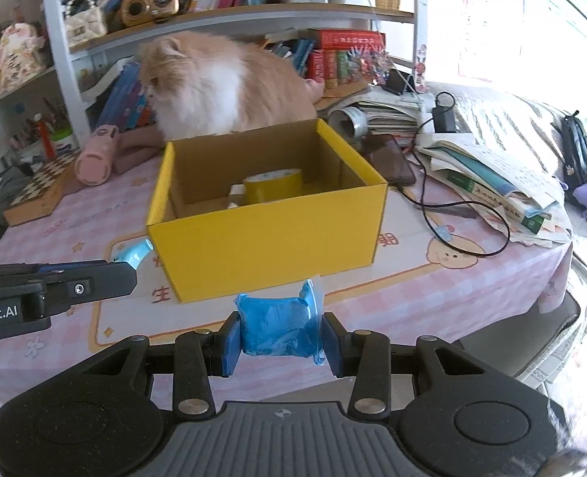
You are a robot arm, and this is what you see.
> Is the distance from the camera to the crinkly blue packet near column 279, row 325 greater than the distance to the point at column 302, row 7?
No.
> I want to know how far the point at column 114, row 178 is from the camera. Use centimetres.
I'd say 58.6 centimetres.
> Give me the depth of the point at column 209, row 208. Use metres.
That's 0.468 metres.
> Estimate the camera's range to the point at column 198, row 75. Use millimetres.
The camera is 394 millimetres from the point at column 198, row 75.
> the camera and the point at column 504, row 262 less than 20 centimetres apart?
No.
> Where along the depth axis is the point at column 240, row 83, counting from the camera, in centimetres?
It's about 44.1 centimetres away.
